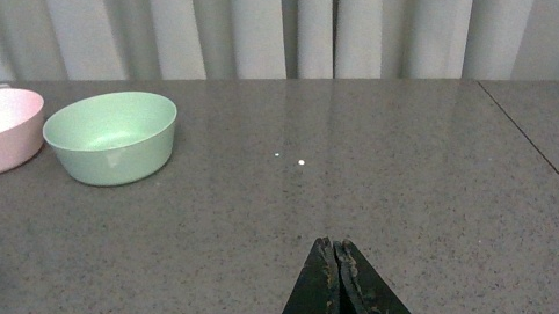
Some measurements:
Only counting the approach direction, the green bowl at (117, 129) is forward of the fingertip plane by 34.6 centimeters.
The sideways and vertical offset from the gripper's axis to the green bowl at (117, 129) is 17.6 centimeters left and 15.5 centimeters down.
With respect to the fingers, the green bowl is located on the left.
